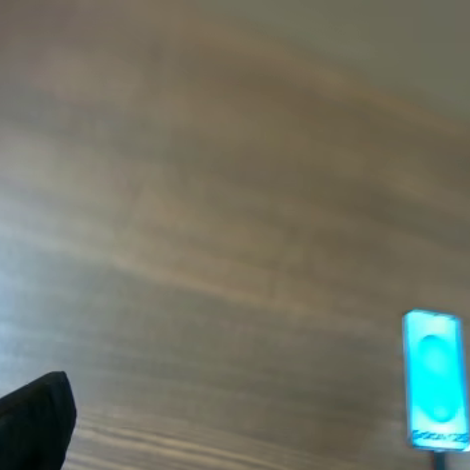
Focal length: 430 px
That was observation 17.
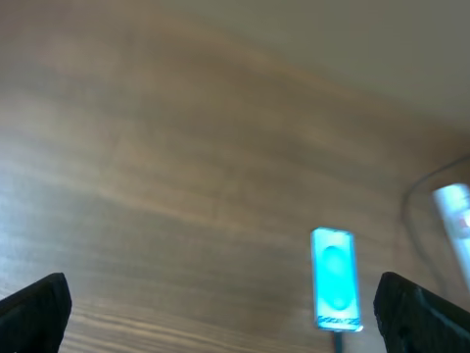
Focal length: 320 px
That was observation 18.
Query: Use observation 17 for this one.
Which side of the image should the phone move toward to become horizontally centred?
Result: Left
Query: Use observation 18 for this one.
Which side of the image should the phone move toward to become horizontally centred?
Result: Left
